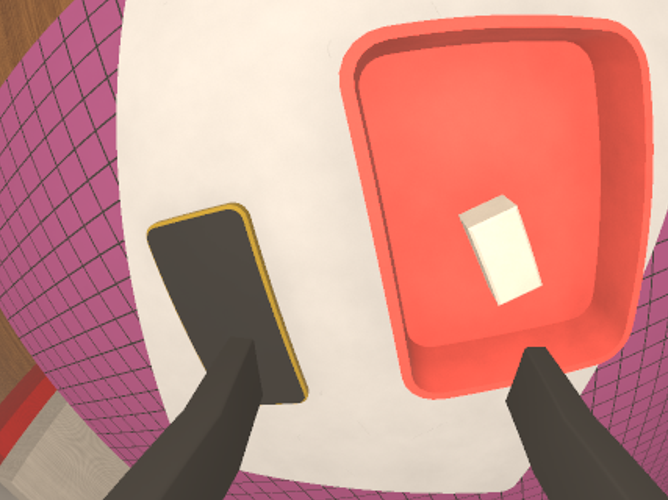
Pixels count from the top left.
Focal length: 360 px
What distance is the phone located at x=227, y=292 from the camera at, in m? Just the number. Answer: 0.208
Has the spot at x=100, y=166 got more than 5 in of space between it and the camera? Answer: yes
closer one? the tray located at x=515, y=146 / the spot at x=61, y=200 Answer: tray located at x=515, y=146
